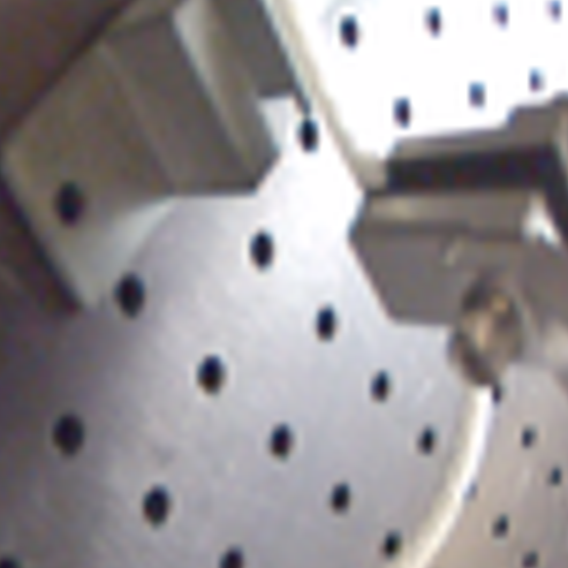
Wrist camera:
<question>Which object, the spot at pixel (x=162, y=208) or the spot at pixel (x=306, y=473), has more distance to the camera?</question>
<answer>The spot at pixel (x=306, y=473)</answer>
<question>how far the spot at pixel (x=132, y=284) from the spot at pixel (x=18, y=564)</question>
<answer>4.8 cm</answer>
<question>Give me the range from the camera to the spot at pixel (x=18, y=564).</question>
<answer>14.4 cm</answer>
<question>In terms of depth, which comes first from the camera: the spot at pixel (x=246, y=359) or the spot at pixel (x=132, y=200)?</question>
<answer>The spot at pixel (x=132, y=200)</answer>
